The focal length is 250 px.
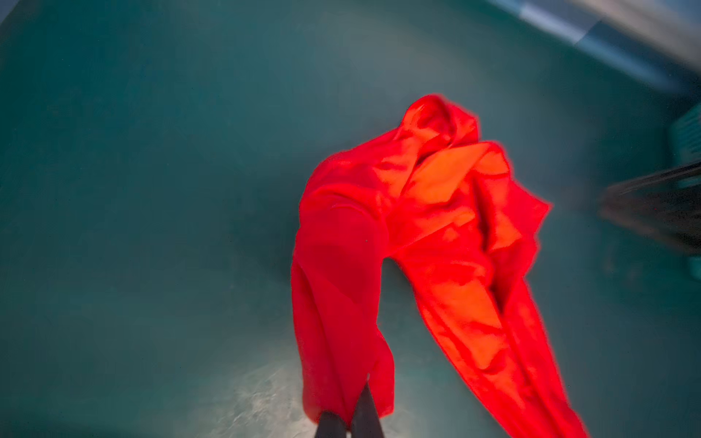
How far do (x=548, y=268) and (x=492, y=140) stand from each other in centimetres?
18.2

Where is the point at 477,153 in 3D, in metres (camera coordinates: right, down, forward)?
(0.155, -0.085, 0.288)

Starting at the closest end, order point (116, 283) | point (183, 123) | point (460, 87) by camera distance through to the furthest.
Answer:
1. point (116, 283)
2. point (183, 123)
3. point (460, 87)

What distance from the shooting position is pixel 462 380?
0.274m

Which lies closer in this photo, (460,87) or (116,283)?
(116,283)

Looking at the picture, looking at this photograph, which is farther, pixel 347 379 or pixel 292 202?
pixel 292 202

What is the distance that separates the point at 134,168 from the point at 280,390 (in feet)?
0.821

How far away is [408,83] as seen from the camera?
344mm

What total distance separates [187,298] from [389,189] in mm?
217

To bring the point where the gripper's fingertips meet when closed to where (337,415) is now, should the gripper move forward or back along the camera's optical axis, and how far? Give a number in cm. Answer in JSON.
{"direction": "back", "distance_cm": 2.4}

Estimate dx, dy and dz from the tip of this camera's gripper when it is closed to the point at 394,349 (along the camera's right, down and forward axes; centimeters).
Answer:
(5.2, 6.9, 17.2)

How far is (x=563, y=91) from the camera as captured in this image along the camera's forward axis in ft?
1.361

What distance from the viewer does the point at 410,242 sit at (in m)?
0.259

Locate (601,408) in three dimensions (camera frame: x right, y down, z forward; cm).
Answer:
(32.2, 20.8, 30.7)

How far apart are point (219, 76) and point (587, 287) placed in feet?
1.781

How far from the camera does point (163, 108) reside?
0.865 feet

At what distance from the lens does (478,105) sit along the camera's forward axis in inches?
14.39

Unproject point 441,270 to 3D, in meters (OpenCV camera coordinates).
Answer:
(0.101, 0.039, 0.262)

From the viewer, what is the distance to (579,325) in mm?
325

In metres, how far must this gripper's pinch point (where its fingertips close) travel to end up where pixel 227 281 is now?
0.190

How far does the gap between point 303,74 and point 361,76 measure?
0.257 feet

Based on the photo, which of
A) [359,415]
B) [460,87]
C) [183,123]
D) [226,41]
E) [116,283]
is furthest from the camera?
[460,87]

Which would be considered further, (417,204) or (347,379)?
(417,204)

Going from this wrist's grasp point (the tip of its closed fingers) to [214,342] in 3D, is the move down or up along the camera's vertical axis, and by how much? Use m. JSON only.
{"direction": "down", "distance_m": 0.047}

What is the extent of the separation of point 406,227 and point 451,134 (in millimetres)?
124

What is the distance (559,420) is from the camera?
0.808 feet

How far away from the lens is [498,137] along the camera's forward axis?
0.361m
